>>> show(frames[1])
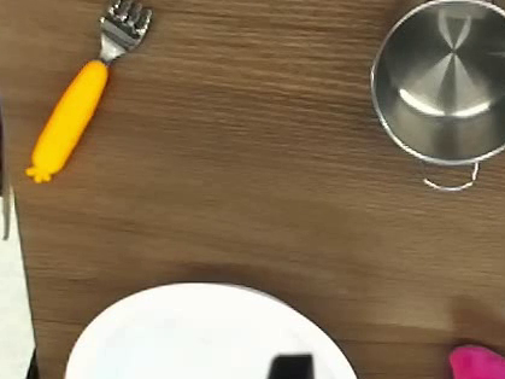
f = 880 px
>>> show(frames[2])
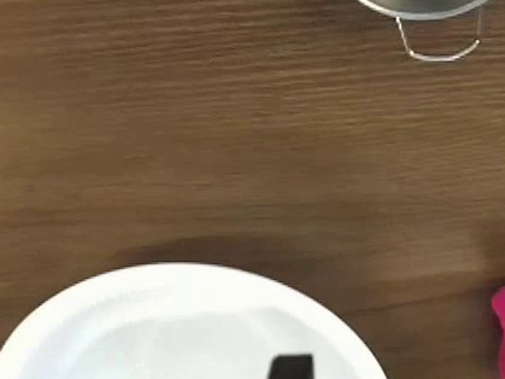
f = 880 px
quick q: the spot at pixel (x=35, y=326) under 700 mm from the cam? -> yes
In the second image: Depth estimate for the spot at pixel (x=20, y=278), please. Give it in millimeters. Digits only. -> 510
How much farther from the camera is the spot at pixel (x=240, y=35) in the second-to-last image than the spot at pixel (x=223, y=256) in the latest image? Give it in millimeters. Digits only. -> 85
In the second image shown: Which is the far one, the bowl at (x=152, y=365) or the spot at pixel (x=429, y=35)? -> bowl at (x=152, y=365)
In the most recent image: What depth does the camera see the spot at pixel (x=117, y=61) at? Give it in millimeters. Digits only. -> 452
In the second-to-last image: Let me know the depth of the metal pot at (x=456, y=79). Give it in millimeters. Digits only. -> 543
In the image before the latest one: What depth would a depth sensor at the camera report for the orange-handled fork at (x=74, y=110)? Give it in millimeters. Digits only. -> 607
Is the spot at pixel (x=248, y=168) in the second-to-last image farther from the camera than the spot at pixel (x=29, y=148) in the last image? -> yes
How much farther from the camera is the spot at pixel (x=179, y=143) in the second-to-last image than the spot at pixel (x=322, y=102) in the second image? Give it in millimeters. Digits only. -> 169
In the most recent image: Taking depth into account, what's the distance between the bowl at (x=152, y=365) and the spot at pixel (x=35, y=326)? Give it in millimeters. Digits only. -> 87
